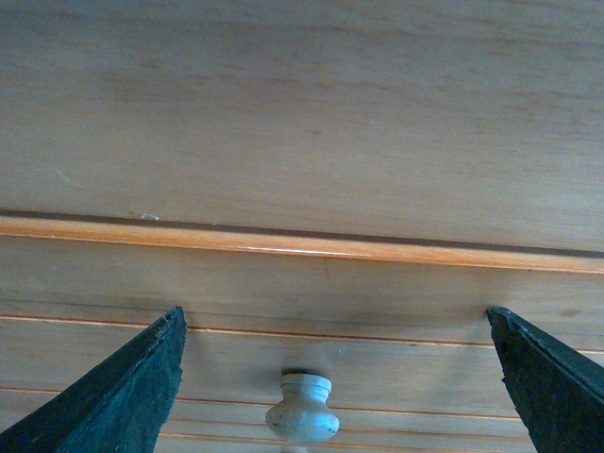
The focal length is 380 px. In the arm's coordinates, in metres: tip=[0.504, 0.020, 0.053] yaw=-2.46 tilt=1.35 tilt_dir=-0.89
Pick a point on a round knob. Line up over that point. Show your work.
Round knob: at (300, 419)
Where the gripper would land: (332, 315)
Gap right in the picture ~ -0.007 m
Gap up in the picture ~ -0.010 m
Picture right, in the arm's axes = (cos(yaw), sin(yaw)) = (cos(-2.46), sin(-2.46)) = (-0.777, -0.630)
Picture up, in the arm's axes = (-sin(yaw), cos(yaw)) = (0.630, -0.777)
Move = gap right * picture right + gap up * picture up = -0.007 * (-0.777, -0.630) + (-0.010) * (0.630, -0.777) = (-0.001, 0.012) m
Goal = tip + move = (0.504, 0.020) + (-0.001, 0.012) = (0.503, 0.032) m
Length of the move = sqrt((-0.001)**2 + 0.012**2) = 0.012 m
Lined up already (within 0.02 m)? 0.012 < 0.02, so yes
